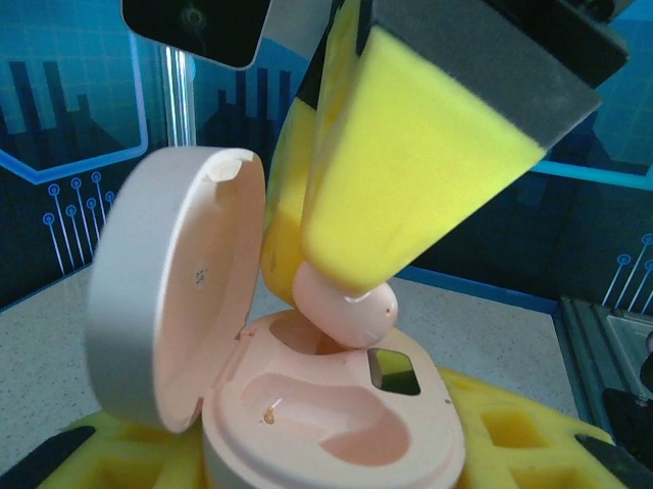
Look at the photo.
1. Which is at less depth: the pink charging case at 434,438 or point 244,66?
pink charging case at 434,438
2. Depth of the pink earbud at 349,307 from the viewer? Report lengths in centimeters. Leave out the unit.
7
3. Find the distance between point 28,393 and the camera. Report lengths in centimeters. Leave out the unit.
40
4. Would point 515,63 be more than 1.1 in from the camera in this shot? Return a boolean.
true
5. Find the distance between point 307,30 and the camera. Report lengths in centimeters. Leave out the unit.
13
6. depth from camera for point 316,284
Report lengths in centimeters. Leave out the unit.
7
